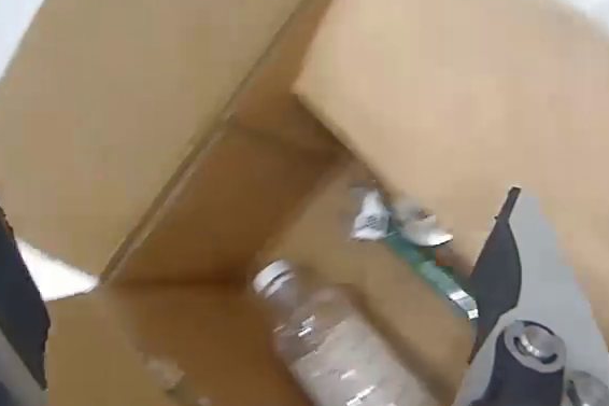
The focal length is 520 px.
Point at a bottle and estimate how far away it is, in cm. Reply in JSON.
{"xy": [356, 381], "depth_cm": 36.2}
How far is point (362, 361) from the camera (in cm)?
36.8
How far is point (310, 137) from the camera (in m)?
0.399
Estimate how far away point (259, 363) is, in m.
0.400
